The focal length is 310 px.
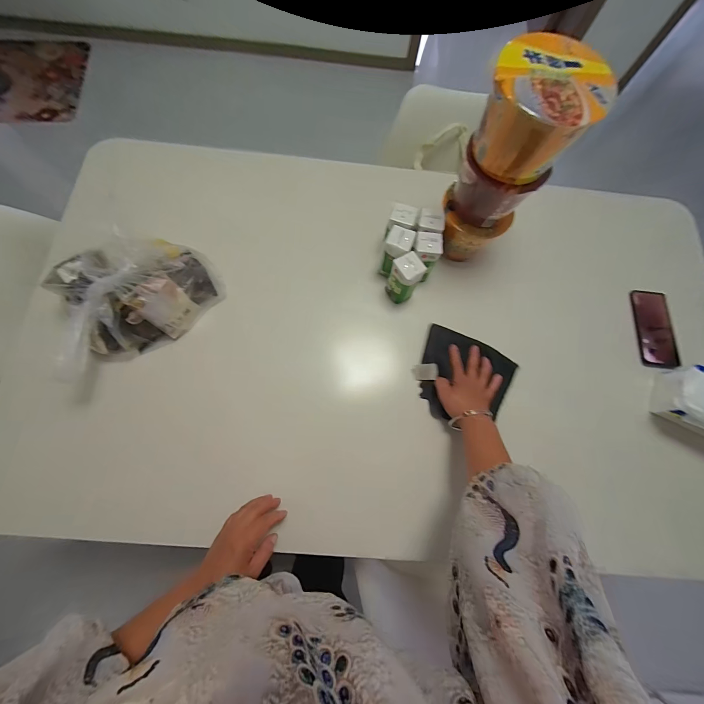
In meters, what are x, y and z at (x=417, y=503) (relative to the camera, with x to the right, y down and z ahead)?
(0.117, 0.274, 0.563)

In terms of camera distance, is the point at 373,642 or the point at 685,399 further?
the point at 685,399

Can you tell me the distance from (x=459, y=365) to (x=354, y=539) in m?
0.372

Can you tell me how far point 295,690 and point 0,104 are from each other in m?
2.810

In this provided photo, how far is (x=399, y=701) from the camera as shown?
0.697ft

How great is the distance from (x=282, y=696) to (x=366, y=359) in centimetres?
50.2

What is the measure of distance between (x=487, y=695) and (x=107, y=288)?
64.6 centimetres

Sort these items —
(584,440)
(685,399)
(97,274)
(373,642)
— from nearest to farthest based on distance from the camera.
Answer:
(373,642), (97,274), (685,399), (584,440)

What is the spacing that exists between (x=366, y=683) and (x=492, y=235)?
62.1cm

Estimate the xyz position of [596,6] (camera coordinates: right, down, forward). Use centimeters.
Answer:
(125.0, -176.2, 159.4)

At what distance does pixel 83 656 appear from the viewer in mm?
261

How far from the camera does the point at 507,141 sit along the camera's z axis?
0.406 m

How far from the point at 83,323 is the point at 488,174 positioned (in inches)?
25.66

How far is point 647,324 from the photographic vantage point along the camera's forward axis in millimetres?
630

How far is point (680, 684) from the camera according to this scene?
45.43 inches

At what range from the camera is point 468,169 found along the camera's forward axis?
49.6cm

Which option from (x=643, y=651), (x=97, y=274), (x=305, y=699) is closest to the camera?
(x=305, y=699)

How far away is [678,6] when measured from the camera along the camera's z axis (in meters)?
1.593

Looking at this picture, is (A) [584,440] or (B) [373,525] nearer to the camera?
(B) [373,525]

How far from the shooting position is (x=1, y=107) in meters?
1.666

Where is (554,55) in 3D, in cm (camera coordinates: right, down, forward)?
(24.9, -36.4, 38.3)

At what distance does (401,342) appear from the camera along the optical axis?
2.064ft

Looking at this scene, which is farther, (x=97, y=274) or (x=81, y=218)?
(x=81, y=218)
